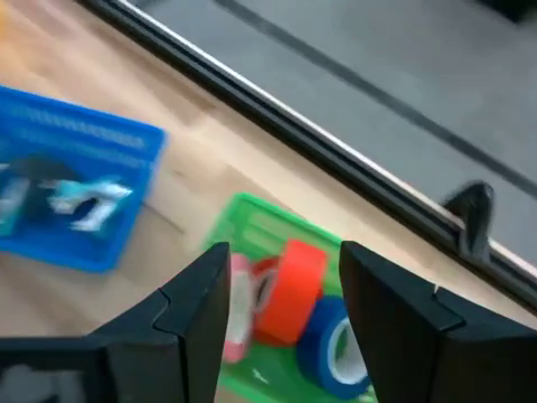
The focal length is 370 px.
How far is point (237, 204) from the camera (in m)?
0.250
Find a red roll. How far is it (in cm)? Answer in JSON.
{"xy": [293, 292], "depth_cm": 20.6}
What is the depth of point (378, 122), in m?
1.572
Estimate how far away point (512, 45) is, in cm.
198.4
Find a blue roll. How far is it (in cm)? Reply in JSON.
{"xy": [333, 343], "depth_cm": 22.3}
